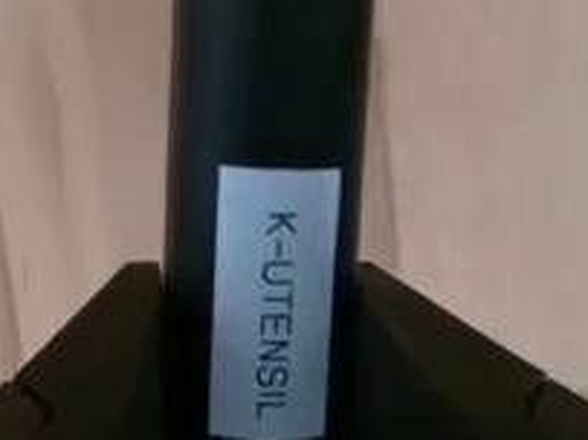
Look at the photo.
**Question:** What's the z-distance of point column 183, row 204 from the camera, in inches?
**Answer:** 3.7

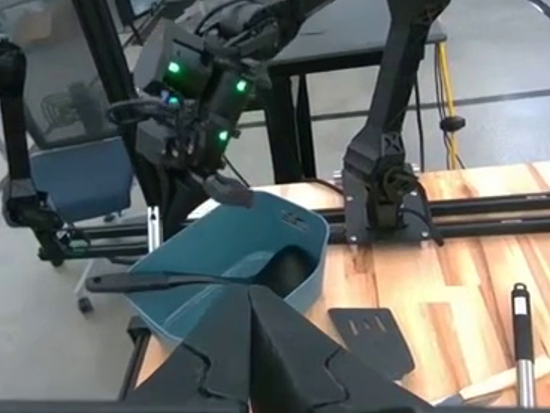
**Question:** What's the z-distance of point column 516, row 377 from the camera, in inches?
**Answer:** 23.3

